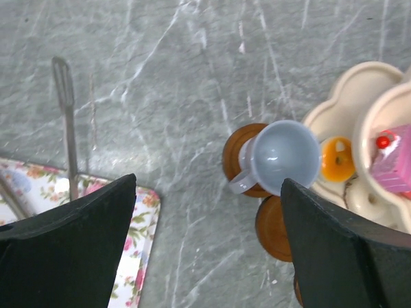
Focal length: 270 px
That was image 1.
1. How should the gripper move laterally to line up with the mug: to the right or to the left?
right
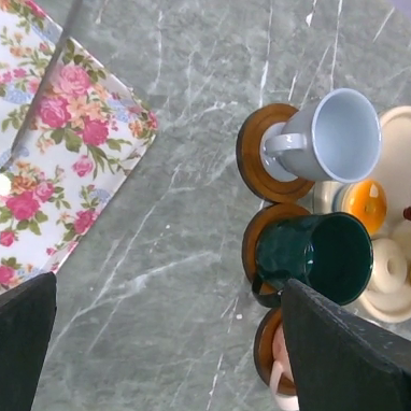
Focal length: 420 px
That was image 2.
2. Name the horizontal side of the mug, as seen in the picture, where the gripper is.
left
